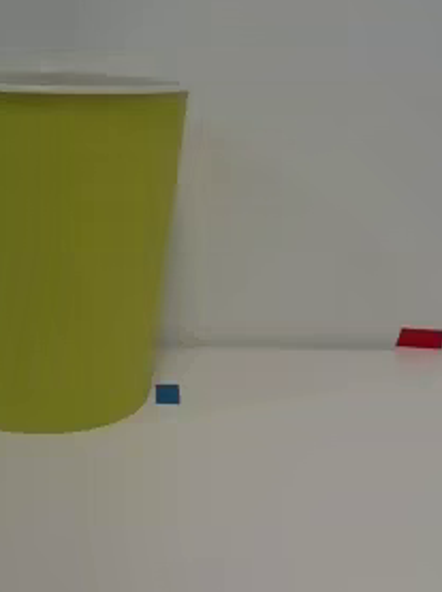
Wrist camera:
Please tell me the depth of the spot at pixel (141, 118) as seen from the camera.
52.0 cm
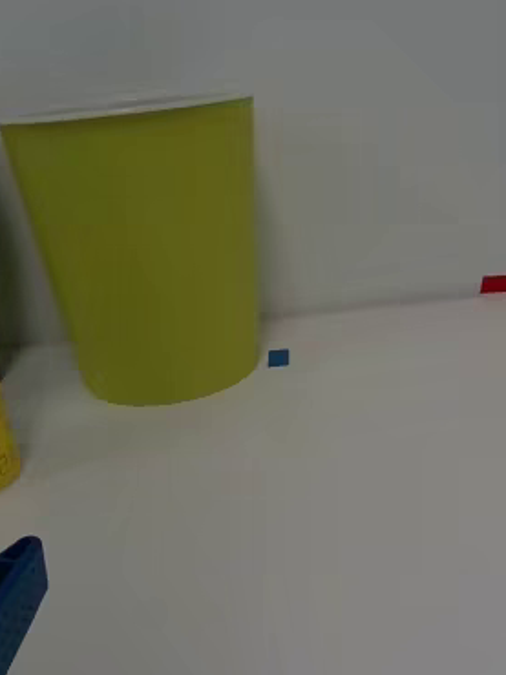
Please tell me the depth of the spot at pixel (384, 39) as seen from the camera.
64.8 cm
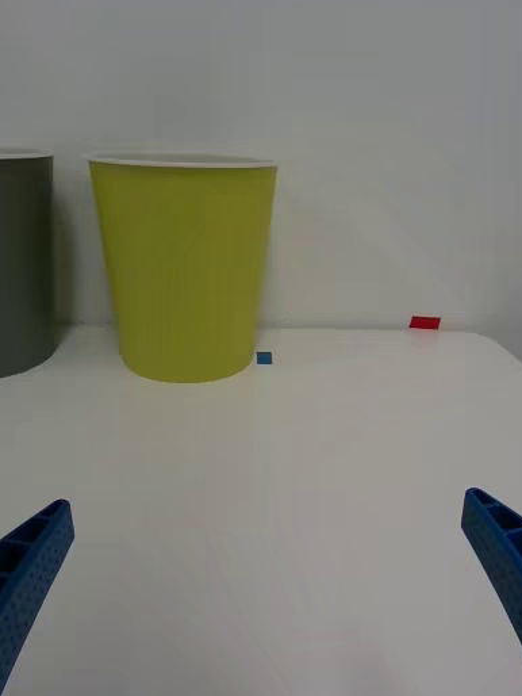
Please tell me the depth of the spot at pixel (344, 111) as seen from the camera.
64.9 cm
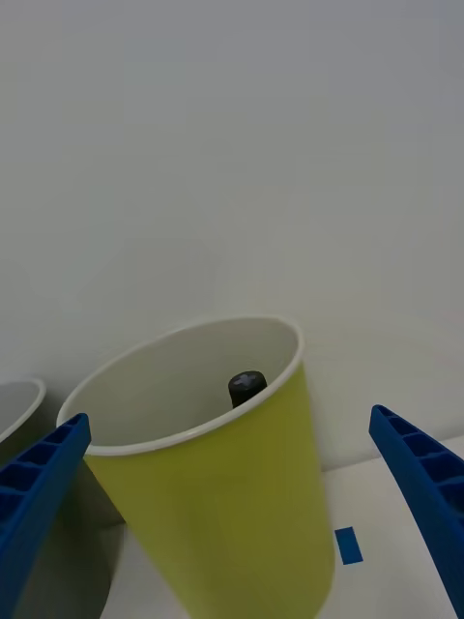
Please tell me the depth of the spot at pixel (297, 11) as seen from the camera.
31.4 cm
